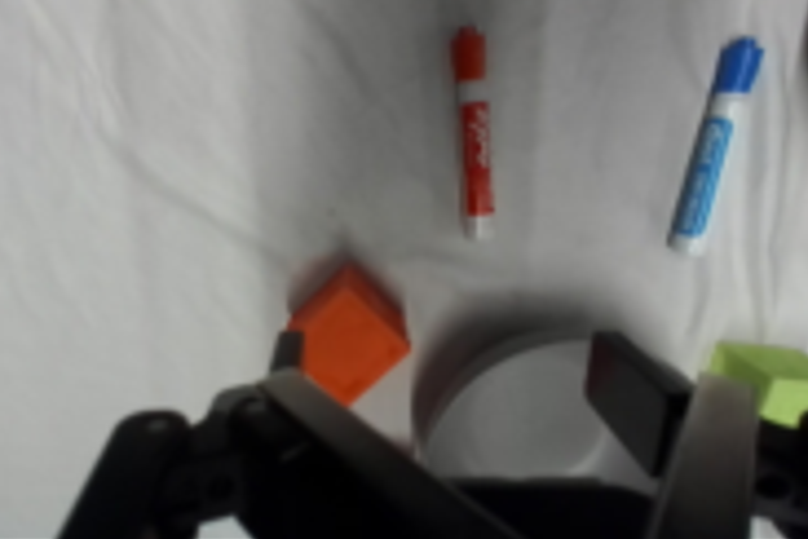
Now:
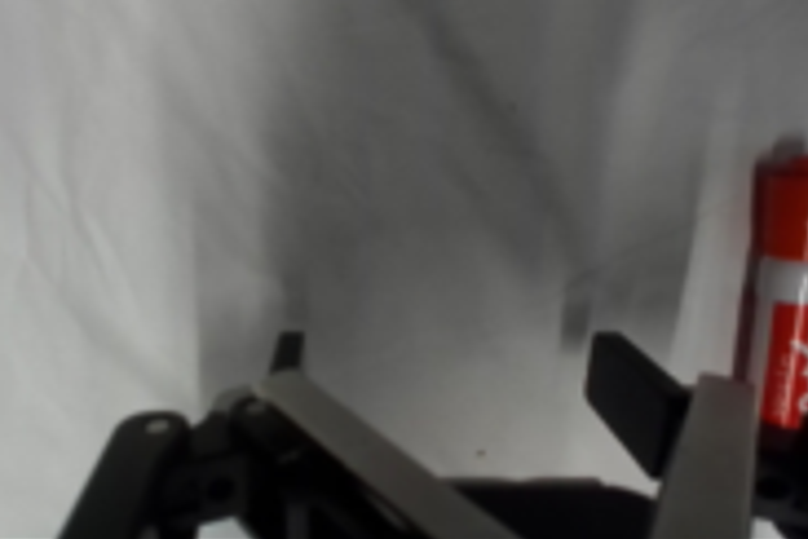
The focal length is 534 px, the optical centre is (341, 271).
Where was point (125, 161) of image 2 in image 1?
[129, 56]
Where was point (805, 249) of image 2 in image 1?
[472, 80]
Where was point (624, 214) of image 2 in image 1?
[387, 70]
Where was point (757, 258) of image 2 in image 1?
[458, 90]
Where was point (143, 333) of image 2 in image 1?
[142, 153]
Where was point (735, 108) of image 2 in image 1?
[433, 11]
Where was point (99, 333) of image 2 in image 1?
[118, 155]
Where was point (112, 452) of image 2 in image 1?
on the gripper
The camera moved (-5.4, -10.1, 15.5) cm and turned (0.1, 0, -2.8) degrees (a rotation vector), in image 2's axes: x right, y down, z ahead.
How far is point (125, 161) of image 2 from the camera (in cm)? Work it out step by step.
Match in image 1: (129, 56)
Lens distortion: small
Without the rotation = (129, 56) rotated by (-0.1, 0, 2.8) degrees = (140, 47)
Shift in y = 47 − 161 = -114 px
Pixels from centre = 47 − 271 = -224 px
Depth = (focal length × move down − pixels from centre × move ahead) ÷ shift = (534 × (-10.1) − (-224) × 15.5) ÷ (-114) = (-5393.4 − (-3472)) ÷ (-114) = -1921.4 ÷ (-114) = 16.9 cm
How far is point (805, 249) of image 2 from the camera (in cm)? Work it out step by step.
Match in image 1: (472, 80)
Lens distortion: small
Without the rotation = (472, 80) rotated by (-0.1, 0, 2.8) degrees = (481, 88)
Shift in x = 481 − 805 = -324 px
Pixels from centre = 481 − 341 = 140 px
Depth = (focal length × move right − pixels from centre × move ahead) ÷ shift = (534 × (-5.4) − 140 × 15.5) ÷ (-324) = (-2883.6 − 2170) ÷ (-324) = -5053.6 ÷ (-324) = 15.6 cm
